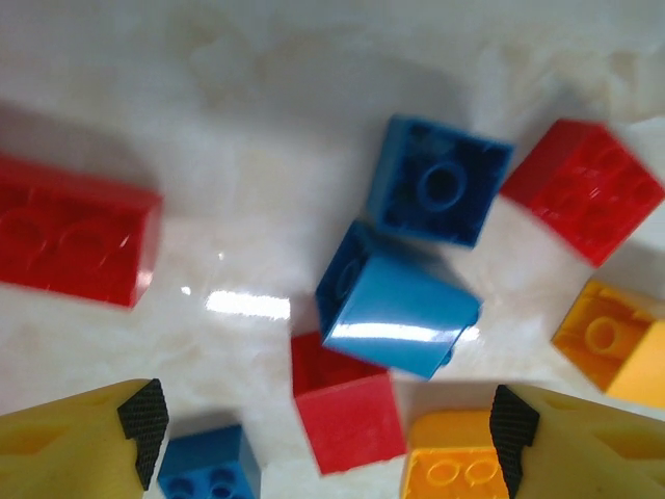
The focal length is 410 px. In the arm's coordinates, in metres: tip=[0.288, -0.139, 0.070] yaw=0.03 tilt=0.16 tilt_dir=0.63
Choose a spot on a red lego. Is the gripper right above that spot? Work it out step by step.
Red lego: pixel (580, 181)
Spot straight below the gripper: (312, 319)
Error right in the picture ≈ 0.081 m
Error up in the picture ≈ 0.043 m
Picture right, in the arm's axes = (cos(yaw), sin(yaw)) = (cos(0.03), sin(0.03)) = (1.000, 0.030)
Picture up, in the arm's axes = (-sin(yaw), cos(yaw)) = (-0.030, 1.000)
Move = error right × picture right + error up × picture up = 0.081 × (1.000, 0.030) + 0.043 × (-0.030, 1.000) = (0.080, 0.045) m
Target = tip + move = (0.288, -0.139) + (0.080, 0.045) = (0.368, -0.094) m
Length of the move = √(0.080² + 0.045²) = 0.092 m
Lined up (within 0.02 m)? 0.092 ≥ 0.02, so no
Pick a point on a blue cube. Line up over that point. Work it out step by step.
Blue cube: pixel (391, 314)
Spot straight below the gripper: (312, 319)
Error right in the picture ≈ 0.021 m
Error up in the picture ≈ 0.007 m
Picture right, in the arm's axes = (cos(yaw), sin(yaw)) = (cos(0.03), sin(0.03)) = (1.000, 0.030)
Picture up, in the arm's axes = (-sin(yaw), cos(yaw)) = (-0.030, 1.000)
Move = error right × picture right + error up × picture up = 0.021 × (1.000, 0.030) + 0.007 × (-0.030, 1.000) = (0.021, 0.008) m
Target = tip + move = (0.288, -0.139) + (0.021, 0.008) = (0.309, -0.131) m
Length of the move = √(0.021² + 0.008²) = 0.022 m
Already lined up (within 0.02 m)? 0.022 ≥ 0.02, so no
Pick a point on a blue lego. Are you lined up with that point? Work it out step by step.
Blue lego: pixel (440, 174)
Spot straight below the gripper: (312, 319)
Error right in the picture ≈ 0.037 m
Error up in the picture ≈ 0.045 m
Picture right, in the arm's axes = (cos(yaw), sin(yaw)) = (cos(0.03), sin(0.03)) = (1.000, 0.030)
Picture up, in the arm's axes = (-sin(yaw), cos(yaw)) = (-0.030, 1.000)
Move = error right × picture right + error up × picture up = 0.037 × (1.000, 0.030) + 0.045 × (-0.030, 1.000) = (0.036, 0.046) m
Target = tip + move = (0.288, -0.139) + (0.036, 0.046) = (0.324, -0.093) m
Length of the move = √(0.036² + 0.046²) = 0.058 m
Lined up (within 0.02 m)? 0.058 ≥ 0.02, so no
